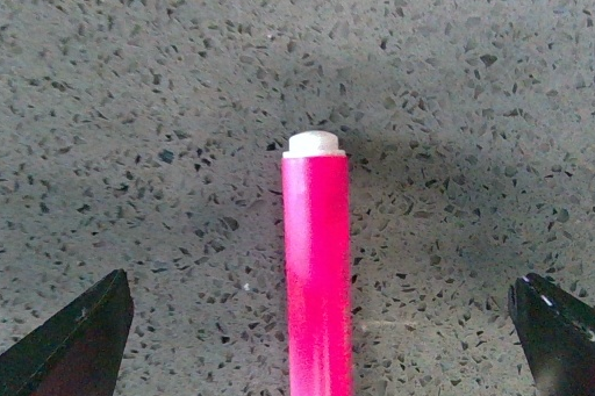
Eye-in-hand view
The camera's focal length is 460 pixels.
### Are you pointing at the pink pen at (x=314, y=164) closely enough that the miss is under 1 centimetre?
No

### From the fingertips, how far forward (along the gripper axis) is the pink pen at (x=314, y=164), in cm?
1.6

